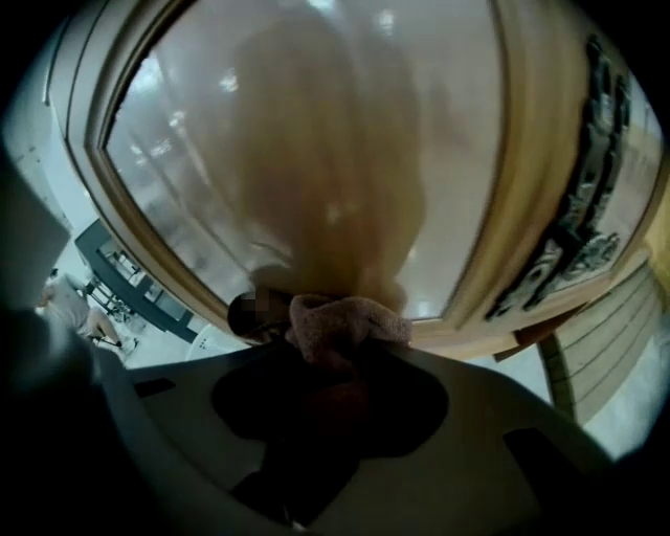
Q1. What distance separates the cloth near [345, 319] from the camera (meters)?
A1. 0.079

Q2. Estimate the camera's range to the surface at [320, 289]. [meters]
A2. 0.096

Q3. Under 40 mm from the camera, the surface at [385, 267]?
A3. No.

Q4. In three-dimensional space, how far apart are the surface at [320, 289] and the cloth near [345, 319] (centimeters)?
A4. 2.6

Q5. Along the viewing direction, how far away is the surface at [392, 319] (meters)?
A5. 0.082

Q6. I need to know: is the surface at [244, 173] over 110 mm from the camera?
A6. No.

